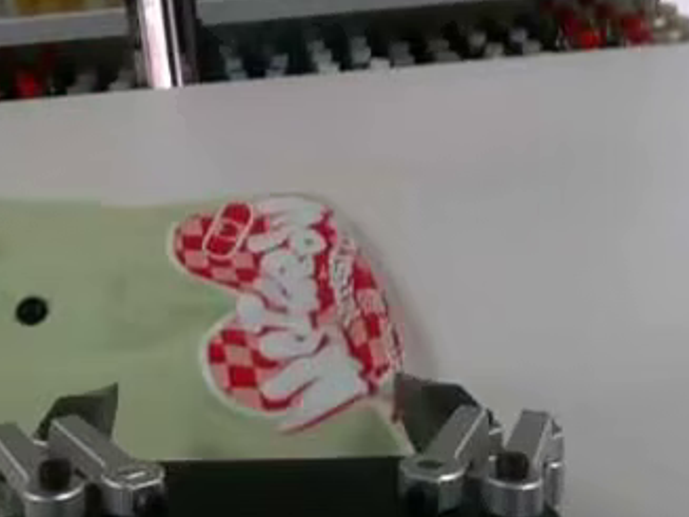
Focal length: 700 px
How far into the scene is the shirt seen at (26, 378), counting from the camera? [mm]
About 274 millimeters from the camera.
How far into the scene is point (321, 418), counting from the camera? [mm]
About 268 millimeters from the camera.
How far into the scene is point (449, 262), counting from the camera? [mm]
About 364 millimeters from the camera.
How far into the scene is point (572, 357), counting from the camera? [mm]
About 310 millimeters from the camera.
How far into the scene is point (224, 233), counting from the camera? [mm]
About 353 millimeters from the camera.
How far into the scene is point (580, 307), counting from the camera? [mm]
About 337 millimeters from the camera.
